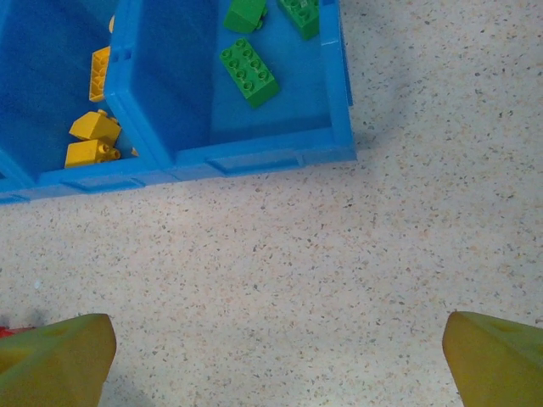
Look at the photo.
Estimate, in the real 3D scene, the distance from the green brick near (248, 74) to the tray near (255, 156). I need it in centimeters. Return JSON.
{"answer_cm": 10.3}

What's the depth to the green brick near (248, 74) in centimeters? Return JSON.
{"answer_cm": 30.5}

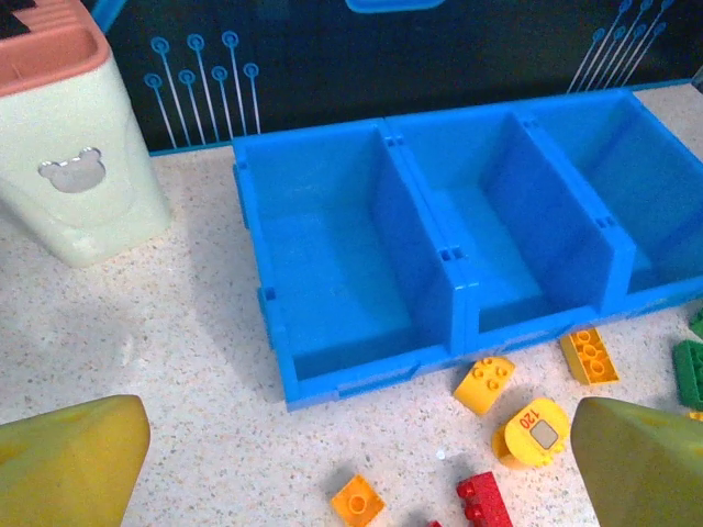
Estimate, in the real 3D scene, the distance from the point at (169, 166) to the beige bottle near (67, 154). I need it in centimeters. Return JSON.
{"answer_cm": 19.1}

What's the depth to the beige bottle near (67, 154) in centimeters? Return JSON.
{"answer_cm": 33.7}

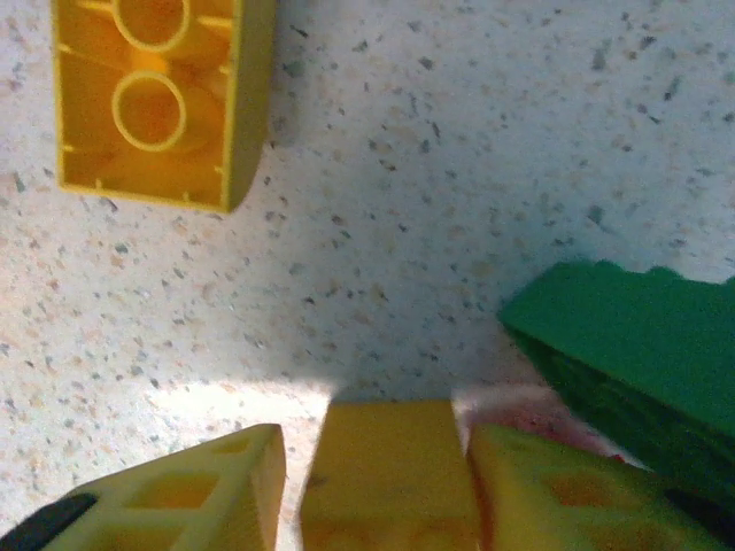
Estimate, in the real 3D scene, the distance from the point at (577, 433) to the yellow brick near (385, 482). I need it in centimeters. Return JSON.
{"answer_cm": 5.9}

What's the depth to the yellow brick near (385, 482) in centimeters? Return JSON.
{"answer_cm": 7.9}

